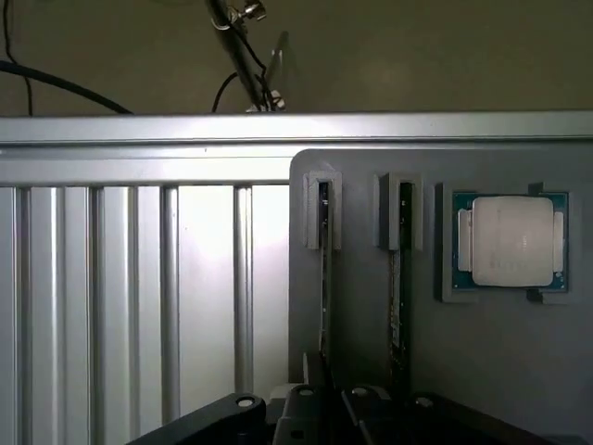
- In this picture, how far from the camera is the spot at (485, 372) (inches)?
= 7.2
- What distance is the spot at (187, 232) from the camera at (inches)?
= 7.7
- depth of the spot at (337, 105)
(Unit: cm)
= 104.9
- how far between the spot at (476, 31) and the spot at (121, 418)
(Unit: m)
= 1.248
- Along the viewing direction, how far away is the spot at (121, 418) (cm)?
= 19.5
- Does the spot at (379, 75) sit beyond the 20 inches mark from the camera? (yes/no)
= Yes
